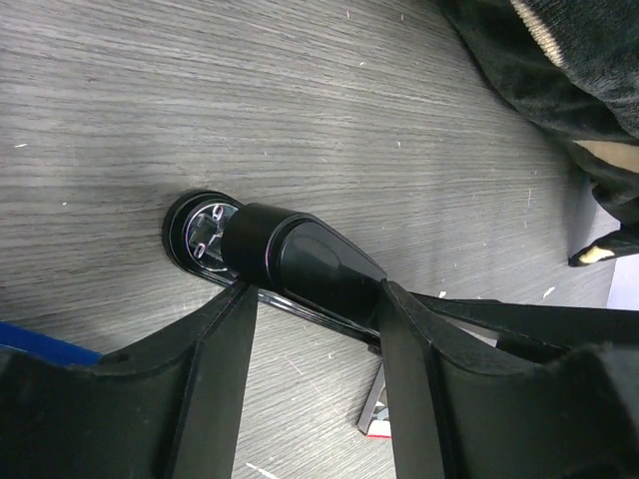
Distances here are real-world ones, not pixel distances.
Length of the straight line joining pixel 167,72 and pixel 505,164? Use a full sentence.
From pixel 167,72 to pixel 505,164 it is 11.2 inches.
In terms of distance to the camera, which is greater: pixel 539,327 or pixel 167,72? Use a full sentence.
Depth comparison of pixel 539,327 and pixel 167,72: the farther is pixel 539,327.
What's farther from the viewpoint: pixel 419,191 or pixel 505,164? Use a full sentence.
Looking at pixel 419,191 and pixel 505,164, the one further back is pixel 505,164.
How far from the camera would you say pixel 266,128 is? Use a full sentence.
In this image, the depth of pixel 266,128 is roughly 7.1 inches.
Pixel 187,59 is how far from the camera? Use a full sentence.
From where the picture was taken, pixel 187,59 is about 6.0 inches away.
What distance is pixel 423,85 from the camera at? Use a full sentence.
In this image, the depth of pixel 423,85 is roughly 9.7 inches.
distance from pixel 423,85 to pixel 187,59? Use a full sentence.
Pixel 423,85 and pixel 187,59 sit about 6.0 inches from each other.
